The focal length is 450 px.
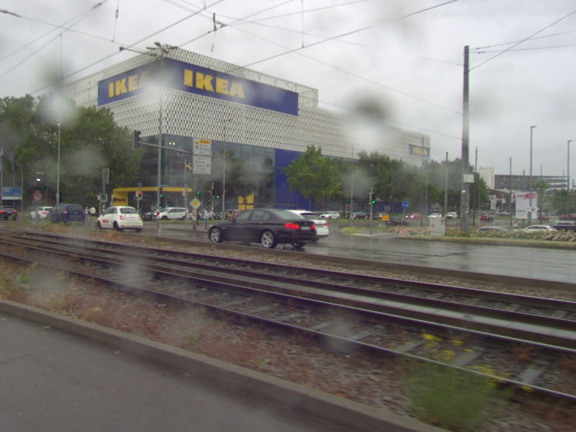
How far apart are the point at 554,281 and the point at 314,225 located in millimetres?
7609

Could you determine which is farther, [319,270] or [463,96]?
[463,96]

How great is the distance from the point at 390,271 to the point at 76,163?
61.1 meters

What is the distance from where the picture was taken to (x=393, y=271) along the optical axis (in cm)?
1177

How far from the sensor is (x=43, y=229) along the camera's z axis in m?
26.8

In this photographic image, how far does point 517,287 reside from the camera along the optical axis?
9.84 meters

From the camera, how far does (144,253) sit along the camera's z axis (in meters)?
16.4

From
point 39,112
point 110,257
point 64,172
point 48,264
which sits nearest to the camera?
point 48,264

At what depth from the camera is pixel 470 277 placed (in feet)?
34.5

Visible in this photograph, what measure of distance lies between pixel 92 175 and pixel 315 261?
2302 inches

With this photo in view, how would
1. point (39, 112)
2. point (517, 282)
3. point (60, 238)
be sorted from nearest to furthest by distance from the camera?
1. point (517, 282)
2. point (60, 238)
3. point (39, 112)

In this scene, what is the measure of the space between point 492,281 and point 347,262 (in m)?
3.70

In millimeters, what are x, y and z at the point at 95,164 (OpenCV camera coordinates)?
(-28722, -7441, 64873)

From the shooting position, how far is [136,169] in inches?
2800

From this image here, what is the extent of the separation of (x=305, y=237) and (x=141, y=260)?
17.9 feet

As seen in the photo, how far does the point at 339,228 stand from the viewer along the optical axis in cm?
2059

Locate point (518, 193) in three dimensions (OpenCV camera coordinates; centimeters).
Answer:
(3783, -365, 7985)

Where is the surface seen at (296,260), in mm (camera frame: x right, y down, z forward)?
(225, 1278, 13656)

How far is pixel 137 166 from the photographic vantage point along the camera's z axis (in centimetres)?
7118

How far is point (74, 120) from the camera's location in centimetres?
6677

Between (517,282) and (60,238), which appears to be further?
(60,238)

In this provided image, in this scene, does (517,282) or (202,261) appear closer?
(517,282)

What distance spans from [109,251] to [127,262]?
5.43 metres
